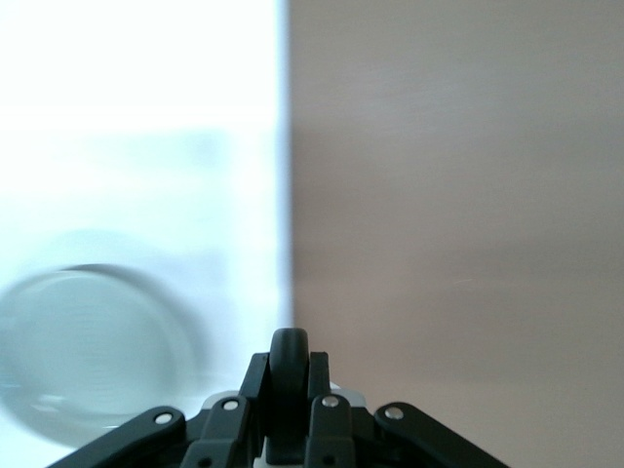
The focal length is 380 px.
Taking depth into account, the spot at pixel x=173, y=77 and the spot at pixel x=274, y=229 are 138 mm apart.
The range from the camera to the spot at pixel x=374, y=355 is 343 mm.
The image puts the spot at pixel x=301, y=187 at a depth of 302 mm.
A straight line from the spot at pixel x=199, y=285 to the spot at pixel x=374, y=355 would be 169 mm long.
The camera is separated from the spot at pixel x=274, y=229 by 312 mm.
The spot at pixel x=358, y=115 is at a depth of 286 mm.
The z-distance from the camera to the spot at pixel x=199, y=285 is 326 mm.
